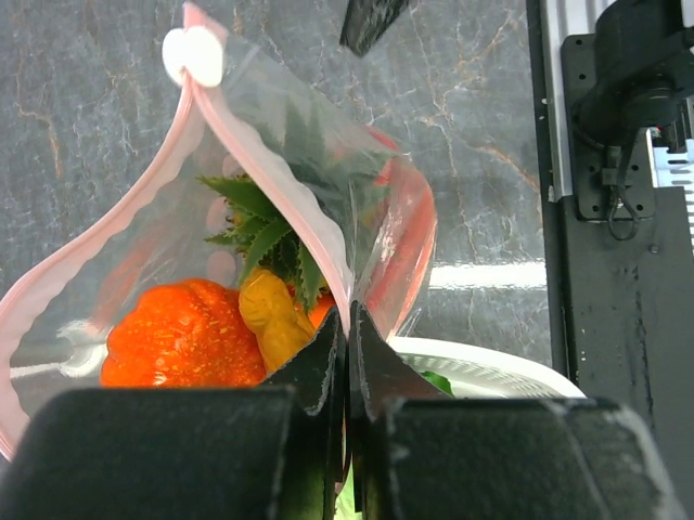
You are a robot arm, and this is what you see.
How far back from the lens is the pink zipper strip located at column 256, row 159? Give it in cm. 12 cm
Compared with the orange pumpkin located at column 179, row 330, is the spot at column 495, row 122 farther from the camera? Yes
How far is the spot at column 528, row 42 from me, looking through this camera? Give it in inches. 18 in
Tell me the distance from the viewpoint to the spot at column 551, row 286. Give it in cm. 41 cm
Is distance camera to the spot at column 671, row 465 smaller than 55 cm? Yes
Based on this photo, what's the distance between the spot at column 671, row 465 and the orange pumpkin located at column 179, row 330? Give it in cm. 42 cm
